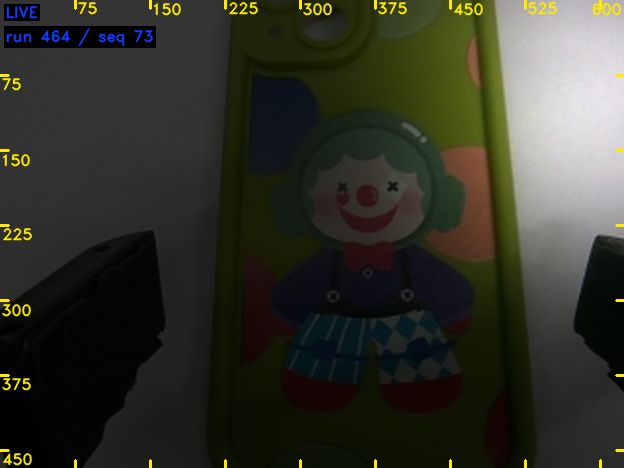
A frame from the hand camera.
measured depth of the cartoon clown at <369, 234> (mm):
107
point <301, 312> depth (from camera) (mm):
106
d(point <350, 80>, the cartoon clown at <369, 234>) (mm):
43
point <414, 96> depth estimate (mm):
113
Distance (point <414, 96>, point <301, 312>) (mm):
65
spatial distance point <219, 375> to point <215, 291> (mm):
21
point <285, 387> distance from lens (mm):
103
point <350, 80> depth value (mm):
116
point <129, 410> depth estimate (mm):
115
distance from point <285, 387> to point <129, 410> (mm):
45
